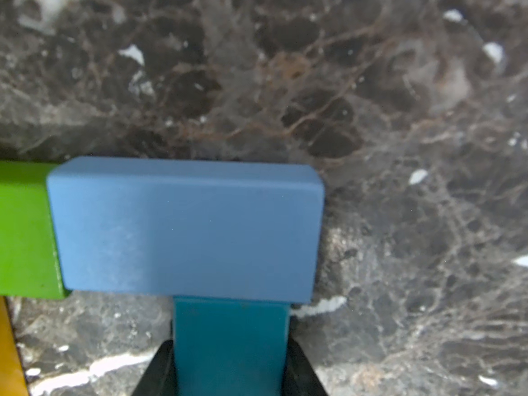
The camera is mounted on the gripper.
Please give the three-axis offset from the jaws to the light blue block located at (186, 230). Give it in centimetres.
Answer: 0.9cm to the left; 4.7cm up; 0.8cm back
What is the current distance between the fingertips and the teal bar located at (231, 367), in centimetres?
Answer: 1.7cm
